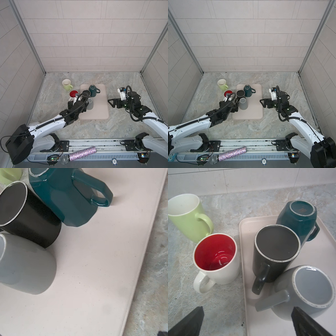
the teal mug at <62, 188> depth ... 0.250 m
depth to point <71, 243> ... 0.318 m
camera-to-point <80, 206> distance ... 0.287 m
point <34, 182> depth from viewpoint ... 0.242 m
depth to point <137, 331> ... 0.231 m
